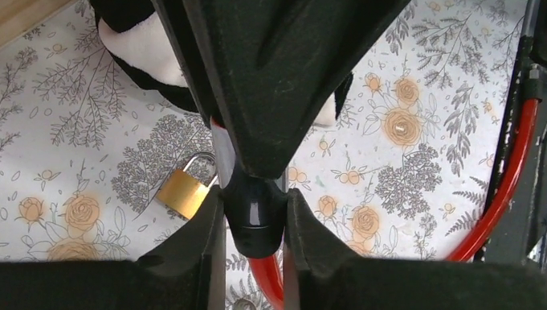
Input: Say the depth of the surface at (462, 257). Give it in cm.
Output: 32.9 cm
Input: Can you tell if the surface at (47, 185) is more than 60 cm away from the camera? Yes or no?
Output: no
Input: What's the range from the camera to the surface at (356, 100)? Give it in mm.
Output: 355 mm
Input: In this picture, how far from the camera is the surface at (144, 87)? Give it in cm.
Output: 28.9 cm
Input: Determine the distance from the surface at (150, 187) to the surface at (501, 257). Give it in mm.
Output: 344 mm
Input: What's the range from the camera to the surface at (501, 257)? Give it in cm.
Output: 34.7 cm
